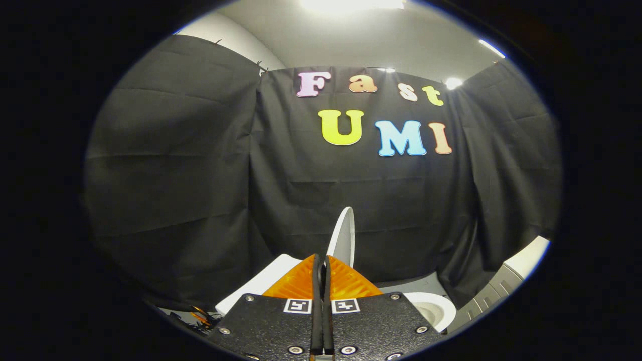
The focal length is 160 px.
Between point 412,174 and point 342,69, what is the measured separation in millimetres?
1147

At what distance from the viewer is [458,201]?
0.97 m

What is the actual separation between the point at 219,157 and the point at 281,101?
65.9 cm

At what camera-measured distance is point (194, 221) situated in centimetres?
60.3

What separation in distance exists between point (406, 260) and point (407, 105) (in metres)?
1.37

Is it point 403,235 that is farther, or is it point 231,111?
point 403,235

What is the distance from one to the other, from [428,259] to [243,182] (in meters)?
1.51

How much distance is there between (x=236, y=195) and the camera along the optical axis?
884 mm

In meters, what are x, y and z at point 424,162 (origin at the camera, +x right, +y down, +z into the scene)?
(0.694, -0.200, 1.015)

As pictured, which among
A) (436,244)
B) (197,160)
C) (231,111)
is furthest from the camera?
(436,244)

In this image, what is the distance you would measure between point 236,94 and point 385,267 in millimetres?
1762

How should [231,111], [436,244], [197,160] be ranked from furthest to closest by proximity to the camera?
[436,244]
[231,111]
[197,160]

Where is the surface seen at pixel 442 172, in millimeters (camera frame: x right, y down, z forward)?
(854, -128, 1004)

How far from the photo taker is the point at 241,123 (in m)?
0.91

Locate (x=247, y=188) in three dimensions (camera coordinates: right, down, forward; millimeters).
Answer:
(-509, 8, 964)

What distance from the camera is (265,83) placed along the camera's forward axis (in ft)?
3.30

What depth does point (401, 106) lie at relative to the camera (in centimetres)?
103.3

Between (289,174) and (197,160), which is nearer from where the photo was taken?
(197,160)

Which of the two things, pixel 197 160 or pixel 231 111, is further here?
pixel 231 111

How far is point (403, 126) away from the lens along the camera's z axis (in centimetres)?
103.0

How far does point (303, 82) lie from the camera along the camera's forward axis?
3.506ft

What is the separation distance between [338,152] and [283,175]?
0.39 m

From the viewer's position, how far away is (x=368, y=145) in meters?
1.03
